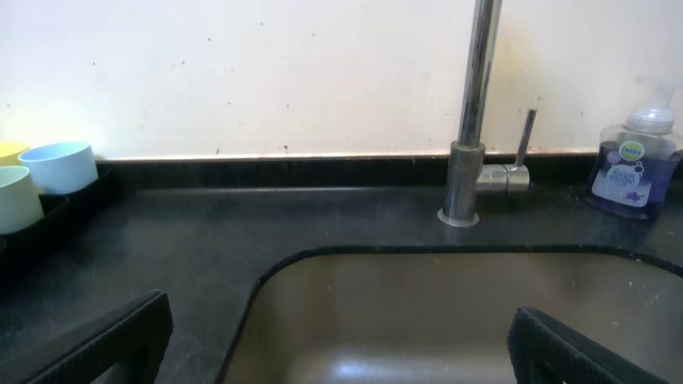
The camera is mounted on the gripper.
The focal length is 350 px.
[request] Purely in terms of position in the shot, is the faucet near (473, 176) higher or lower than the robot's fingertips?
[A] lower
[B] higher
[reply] [B]
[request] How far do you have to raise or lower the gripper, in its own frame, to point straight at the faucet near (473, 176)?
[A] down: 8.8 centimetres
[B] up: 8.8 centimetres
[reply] [A]
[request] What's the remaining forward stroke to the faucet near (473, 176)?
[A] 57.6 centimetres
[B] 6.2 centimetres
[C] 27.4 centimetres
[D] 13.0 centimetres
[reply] [C]
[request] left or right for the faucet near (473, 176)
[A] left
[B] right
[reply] [B]
